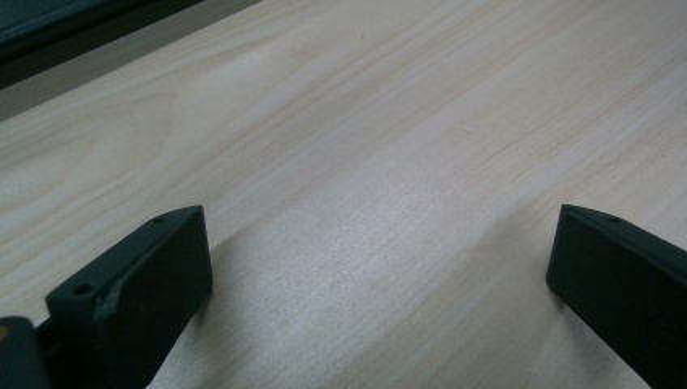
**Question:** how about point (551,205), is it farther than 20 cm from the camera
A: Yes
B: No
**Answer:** B

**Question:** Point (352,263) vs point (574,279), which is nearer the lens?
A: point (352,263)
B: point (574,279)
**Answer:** B

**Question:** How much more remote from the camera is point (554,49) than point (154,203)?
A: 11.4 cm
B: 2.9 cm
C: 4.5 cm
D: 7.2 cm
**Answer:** B

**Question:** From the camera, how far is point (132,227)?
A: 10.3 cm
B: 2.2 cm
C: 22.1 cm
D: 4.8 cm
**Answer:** A

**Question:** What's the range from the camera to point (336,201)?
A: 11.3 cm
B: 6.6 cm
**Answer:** A

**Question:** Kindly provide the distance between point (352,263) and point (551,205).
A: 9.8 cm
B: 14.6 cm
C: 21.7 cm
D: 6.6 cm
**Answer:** D

